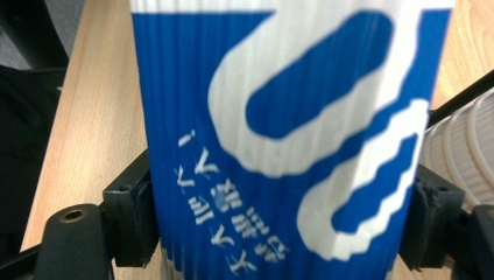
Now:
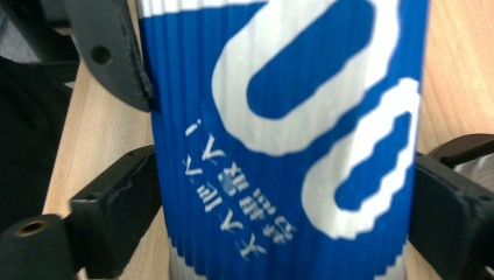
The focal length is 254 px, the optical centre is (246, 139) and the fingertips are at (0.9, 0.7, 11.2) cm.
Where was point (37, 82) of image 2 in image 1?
[32, 85]
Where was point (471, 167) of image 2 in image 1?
[426, 136]
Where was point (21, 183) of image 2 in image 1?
[17, 174]
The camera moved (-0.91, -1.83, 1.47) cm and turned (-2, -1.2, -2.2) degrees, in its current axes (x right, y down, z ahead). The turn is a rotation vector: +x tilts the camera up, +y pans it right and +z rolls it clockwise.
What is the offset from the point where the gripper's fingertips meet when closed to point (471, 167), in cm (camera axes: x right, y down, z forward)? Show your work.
Match in image 1: (426, 136)
Lens distortion: small
Without the rotation = (426, 136) rotated by (2, 1.2, 2.2) degrees = (434, 134)
Parallax in x = 434 − 471 = -37 px
Pixels from centre = 434 − 246 = 188 px
Depth = (focal length × move right − pixels from centre × move ahead) / parallax = (254 × (-0.91) − 188 × 1.47) / (-37) = (-231.14 − 276.36) / (-37) = -507.5 / (-37) = 13.7 cm
Right of the camera ≈ 12.3 cm
Down from the camera ≈ 1.5 cm
Offset = (right, down, depth) − fingertips = (12.3, 1.5, 13.7) − (0.9, 0.7, 11.2) = (11.4, 0.8, 2.5) cm
Would closing now pinch that exact spot? no
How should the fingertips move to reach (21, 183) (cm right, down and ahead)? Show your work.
Match in image 1: (17, 174)
Lens distortion: small
Without the rotation = (17, 174) rotated by (2, 1.2, 2.2) degrees = (26, 156)
Parallax in y = 156 − 183 = -27 px
Pixels from centre = 156 − 139 = 17 px
Depth = (focal length × move down − pixels from centre × move ahead) / parallax = (254 × (-1.83) − 17 × 1.47) / (-27) = (-464.82 − 24.99) / (-27) = -489.81 / (-27) = 18.1 cm
Right of the camera ≈ -16.2 cm
Down from the camera ≈ 3.2 cm
Offset = (right, down, depth) − fingertips = (-16.2, 3.2, 18.1) − (0.9, 0.7, 11.2) = (-17.1, 2.5, 6.9) cm
Would closing now pinch that exact spot? no
